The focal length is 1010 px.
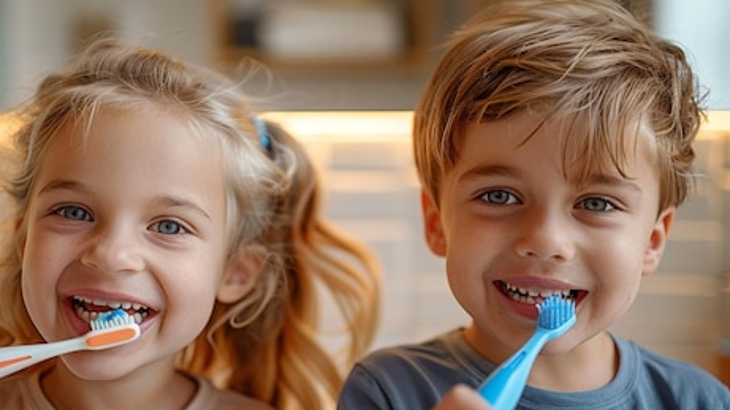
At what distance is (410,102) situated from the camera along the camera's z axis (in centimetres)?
134

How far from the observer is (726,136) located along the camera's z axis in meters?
1.06

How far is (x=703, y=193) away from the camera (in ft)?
3.57

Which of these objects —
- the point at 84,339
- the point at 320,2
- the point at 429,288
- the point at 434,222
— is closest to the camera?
the point at 84,339

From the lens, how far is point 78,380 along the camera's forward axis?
83 cm

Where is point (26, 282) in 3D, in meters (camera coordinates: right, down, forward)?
(-0.26, 0.06, 0.77)

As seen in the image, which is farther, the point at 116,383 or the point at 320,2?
the point at 320,2

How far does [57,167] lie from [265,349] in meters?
0.29

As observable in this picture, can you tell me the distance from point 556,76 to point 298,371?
403 millimetres

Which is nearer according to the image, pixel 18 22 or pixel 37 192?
pixel 37 192

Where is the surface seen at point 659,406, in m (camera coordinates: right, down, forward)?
(0.24, 0.17, 0.85)

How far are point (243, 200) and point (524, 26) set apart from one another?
0.91 feet

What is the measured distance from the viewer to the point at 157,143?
2.57 feet

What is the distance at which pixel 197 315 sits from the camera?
80cm

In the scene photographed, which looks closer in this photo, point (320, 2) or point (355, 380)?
point (355, 380)

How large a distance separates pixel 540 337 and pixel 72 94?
418 mm

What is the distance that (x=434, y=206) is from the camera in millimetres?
860

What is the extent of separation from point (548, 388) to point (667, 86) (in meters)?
0.26

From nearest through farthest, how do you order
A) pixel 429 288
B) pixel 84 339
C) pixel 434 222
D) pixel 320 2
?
pixel 84 339 → pixel 434 222 → pixel 429 288 → pixel 320 2

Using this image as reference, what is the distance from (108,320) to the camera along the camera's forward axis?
2.47 ft

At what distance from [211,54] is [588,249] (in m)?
0.87

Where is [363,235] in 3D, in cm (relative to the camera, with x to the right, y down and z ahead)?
(0, 4, 125)

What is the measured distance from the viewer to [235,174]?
33.5 inches
